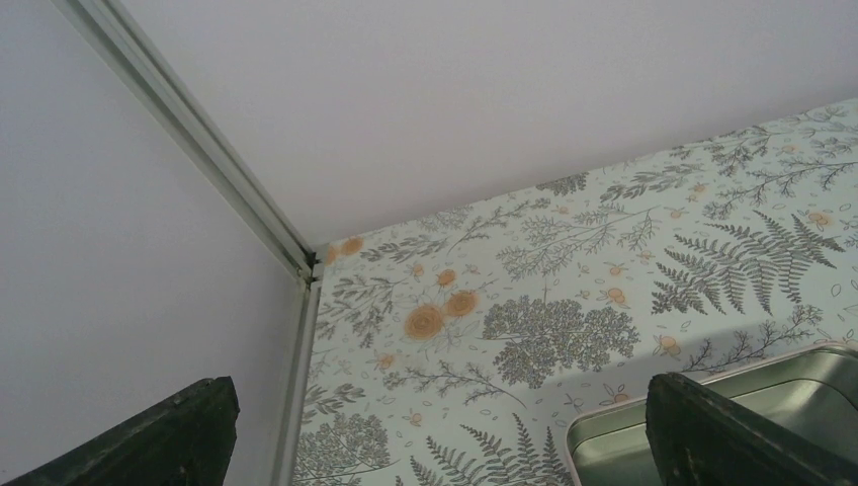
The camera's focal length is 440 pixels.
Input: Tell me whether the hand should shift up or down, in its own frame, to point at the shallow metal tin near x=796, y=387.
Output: down
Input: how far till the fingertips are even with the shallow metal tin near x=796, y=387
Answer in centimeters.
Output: 14.9
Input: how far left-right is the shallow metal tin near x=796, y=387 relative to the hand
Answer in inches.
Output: 9.3 right
